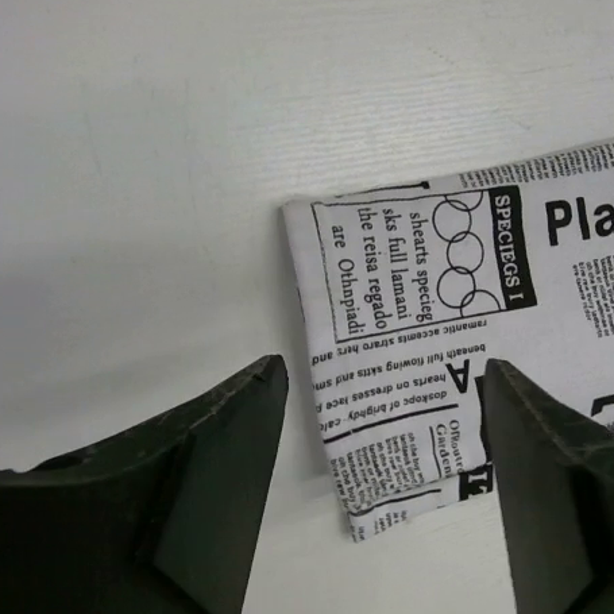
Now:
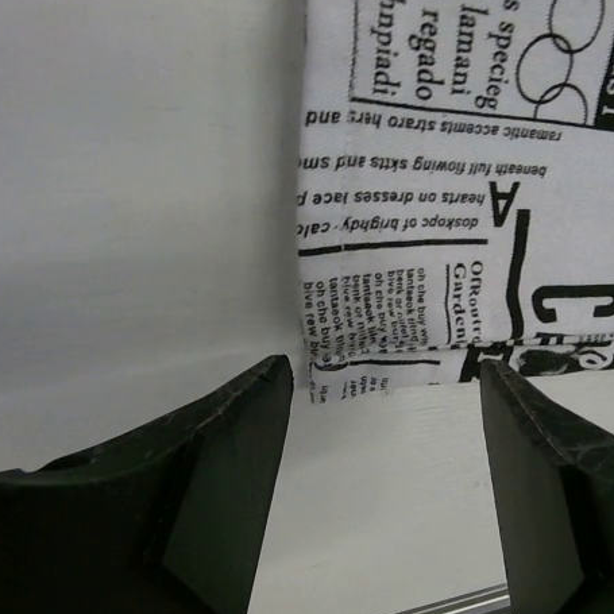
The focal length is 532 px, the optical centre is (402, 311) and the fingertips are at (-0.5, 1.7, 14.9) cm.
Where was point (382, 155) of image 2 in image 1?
[364, 368]
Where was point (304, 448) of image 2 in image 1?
[352, 579]
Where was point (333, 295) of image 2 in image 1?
[351, 464]
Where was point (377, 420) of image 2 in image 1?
[405, 546]
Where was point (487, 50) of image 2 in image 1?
[414, 288]
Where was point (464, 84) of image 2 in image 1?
[406, 311]
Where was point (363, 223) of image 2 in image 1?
[362, 412]
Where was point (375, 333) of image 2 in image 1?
[385, 484]
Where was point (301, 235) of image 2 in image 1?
[323, 430]
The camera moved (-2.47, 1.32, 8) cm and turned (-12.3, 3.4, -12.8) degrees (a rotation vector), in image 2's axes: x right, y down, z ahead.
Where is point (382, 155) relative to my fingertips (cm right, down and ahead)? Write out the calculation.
Match in image 1: (364, 368)
Lens distortion: small
Without the rotation = (364, 368) rotated by (12.3, -3.4, 12.8) degrees = (333, 241)
Disparity in y = 241 - 155 = 86 px
Pixels from centre = 241 - 311 = -70 px
Depth = (focal length * move down - pixels from centre * move ahead) / disparity = (532 * 1.32 - (-70) * 8) / 86 = (702.24 - (-560)) / 86 = 1262.24 / 86 = 14.7 cm
Right of the camera = (x - centre x) * depth / focal length = (382 - 402) * 14.7 / 532 = -0.6 cm
Down from the camera = (y - centre y) * depth / focal length = (155 - 311) * 14.7 / 532 = -4.3 cm
Offset = (right, down, depth) - fingertips = (-0.6, -4.3, 14.7) - (-0.5, 1.7, 14.9) = (-0.1, -6.0, -0.2) cm
Is that point where the fingertips would close? no
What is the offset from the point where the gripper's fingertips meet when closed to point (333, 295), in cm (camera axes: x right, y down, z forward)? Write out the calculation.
Match in image 1: (351, 464)
Lens distortion: small
Without the rotation = (351, 464) rotated by (12.3, -3.4, 12.8) degrees = (302, 330)
Disparity in y = 330 - 295 = 35 px
Pixels from centre = 330 - 311 = 19 px
Depth = (focal length * move down - pixels from centre * move ahead) / disparity = (532 * 1.32 - 19 * 8) / 35 = (702.24 - 152) / 35 = 550.24 / 35 = 15.7 cm
Right of the camera = (x - centre x) * depth / focal length = (333 - 402) * 15.7 / 532 = -2.0 cm
Down from the camera = (y - centre y) * depth / focal length = (295 - 311) * 15.7 / 532 = -0.5 cm
Offset = (right, down, depth) - fingertips = (-2.0, -0.5, 15.7) - (-0.5, 1.7, 14.9) = (-1.5, -2.2, 0.8) cm
Is that point where the fingertips would close? no
